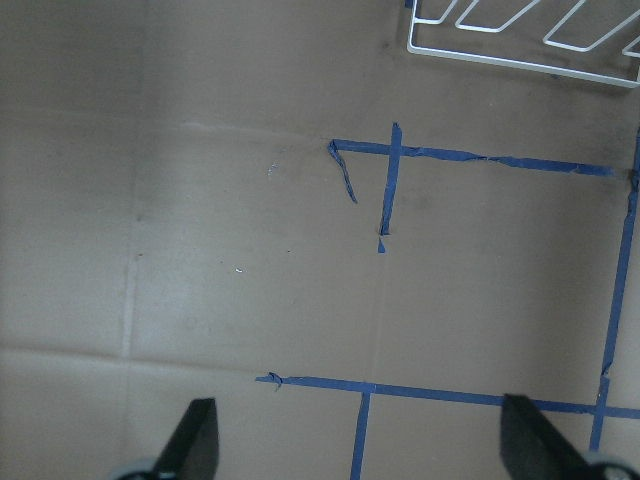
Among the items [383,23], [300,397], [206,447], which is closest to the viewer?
[206,447]

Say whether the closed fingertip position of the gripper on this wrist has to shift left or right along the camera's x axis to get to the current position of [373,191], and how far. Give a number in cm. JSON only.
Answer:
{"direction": "right", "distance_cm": 3.9}

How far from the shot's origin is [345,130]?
454 mm

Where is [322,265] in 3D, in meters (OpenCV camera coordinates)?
(0.000, 0.025, 0.464)

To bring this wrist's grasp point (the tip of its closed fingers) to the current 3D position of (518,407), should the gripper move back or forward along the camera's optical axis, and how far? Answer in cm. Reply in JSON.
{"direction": "back", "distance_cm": 2.6}

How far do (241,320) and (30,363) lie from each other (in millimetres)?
222

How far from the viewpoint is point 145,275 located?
0.466 metres

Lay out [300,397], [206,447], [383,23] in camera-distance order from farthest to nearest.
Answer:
[300,397] > [383,23] > [206,447]

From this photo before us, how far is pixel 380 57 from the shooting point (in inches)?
17.66

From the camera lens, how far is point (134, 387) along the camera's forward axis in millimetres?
475

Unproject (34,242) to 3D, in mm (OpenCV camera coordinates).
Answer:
(-288, 2, 464)

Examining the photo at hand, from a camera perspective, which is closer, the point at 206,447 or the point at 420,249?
the point at 206,447

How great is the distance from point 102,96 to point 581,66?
465 mm

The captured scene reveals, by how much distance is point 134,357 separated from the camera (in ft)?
1.551

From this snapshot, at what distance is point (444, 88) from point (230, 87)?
0.207 metres

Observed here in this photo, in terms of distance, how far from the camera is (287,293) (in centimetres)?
46.7

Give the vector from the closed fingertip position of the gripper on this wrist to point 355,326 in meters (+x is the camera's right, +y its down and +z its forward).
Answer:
(0.022, 0.030, 0.309)

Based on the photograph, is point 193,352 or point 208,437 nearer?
point 208,437

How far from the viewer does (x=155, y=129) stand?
455 mm

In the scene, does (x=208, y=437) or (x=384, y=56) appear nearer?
(x=208, y=437)

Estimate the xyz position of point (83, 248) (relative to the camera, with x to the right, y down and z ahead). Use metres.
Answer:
(-0.238, 0.008, 0.464)

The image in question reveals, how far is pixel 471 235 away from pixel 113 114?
371 millimetres

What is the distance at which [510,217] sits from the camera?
0.459 meters

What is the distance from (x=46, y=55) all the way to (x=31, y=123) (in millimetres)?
68

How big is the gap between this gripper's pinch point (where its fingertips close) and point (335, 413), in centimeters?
33.8

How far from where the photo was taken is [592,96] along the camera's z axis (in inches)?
17.69

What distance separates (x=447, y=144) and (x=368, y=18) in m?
0.143
